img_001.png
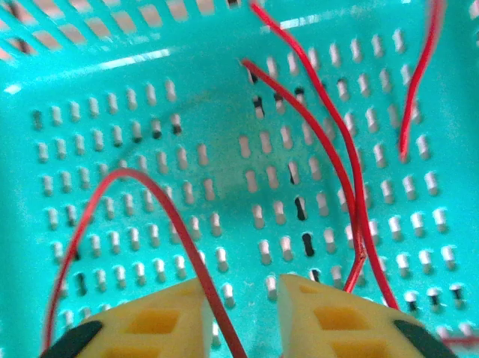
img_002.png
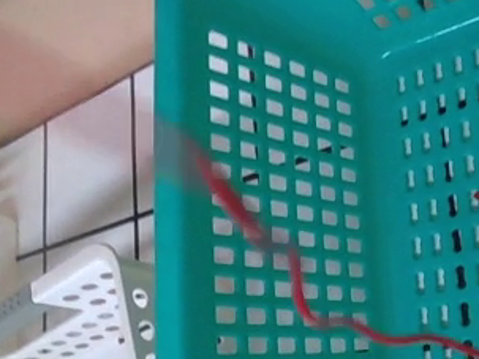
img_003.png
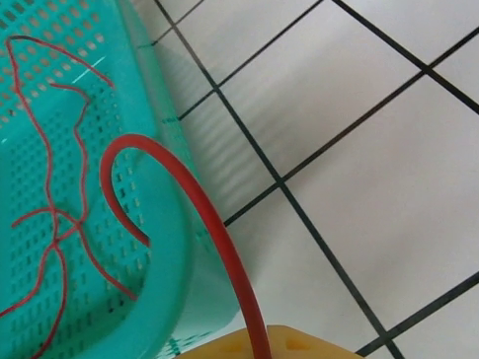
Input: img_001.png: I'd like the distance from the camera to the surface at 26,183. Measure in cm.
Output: Roughly 13.0 centimetres.
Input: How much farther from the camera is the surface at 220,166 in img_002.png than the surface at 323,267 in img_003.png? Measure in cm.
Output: 4.2 centimetres.
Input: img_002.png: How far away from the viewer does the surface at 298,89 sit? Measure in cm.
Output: Roughly 27.7 centimetres.
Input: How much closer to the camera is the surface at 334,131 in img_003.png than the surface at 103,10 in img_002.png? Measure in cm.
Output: 15.8 centimetres.
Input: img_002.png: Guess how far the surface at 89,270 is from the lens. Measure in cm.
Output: Roughly 28.0 centimetres.
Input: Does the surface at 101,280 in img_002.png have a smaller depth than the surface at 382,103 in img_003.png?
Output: No.
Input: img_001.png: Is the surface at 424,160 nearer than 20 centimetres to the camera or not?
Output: Yes.
